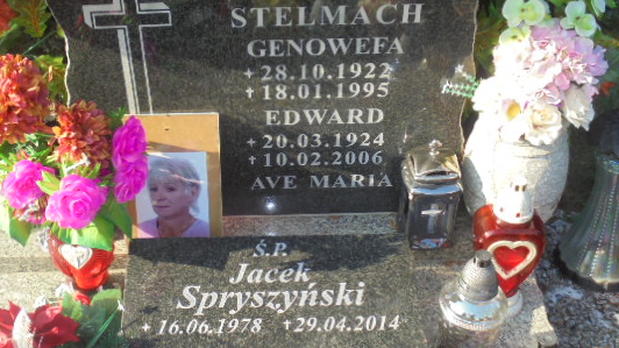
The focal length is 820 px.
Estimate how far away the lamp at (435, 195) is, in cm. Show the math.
Edges: (433, 139), (429, 250)
Real span ~ 17.7 cm
Span in the image = sqrt((433 - 429)**2 + (250 - 139)**2) = 111 px
Distance from the camera = focal length * real span / span in the image = 820 * 17.7 / 111 = 130.8 cm
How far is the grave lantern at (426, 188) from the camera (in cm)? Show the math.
Edges: (433, 139), (428, 250)
Real span ~ 17.7 cm
Span in the image = sqrt((433 - 428)**2 + (250 - 139)**2) = 111 px
Distance from the camera = focal length * real span / span in the image = 820 * 17.7 / 111 = 130.8 cm
